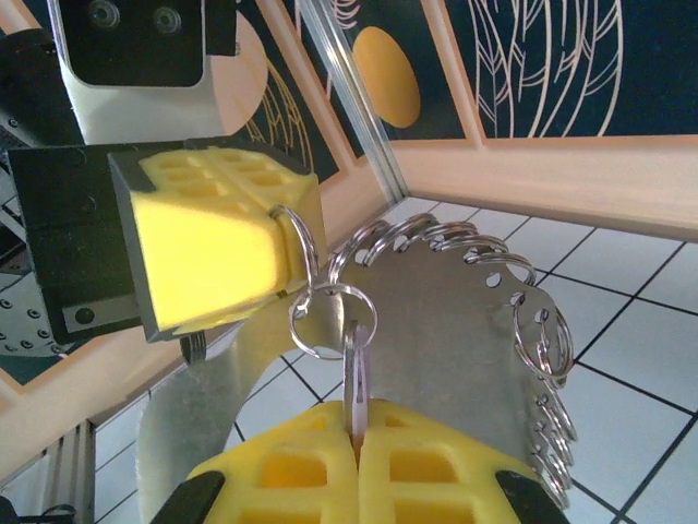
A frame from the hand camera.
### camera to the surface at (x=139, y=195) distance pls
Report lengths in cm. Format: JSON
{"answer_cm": 9.9}

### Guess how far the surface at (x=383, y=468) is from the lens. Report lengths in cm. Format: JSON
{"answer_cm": 6.4}

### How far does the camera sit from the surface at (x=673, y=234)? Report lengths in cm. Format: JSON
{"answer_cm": 48.2}

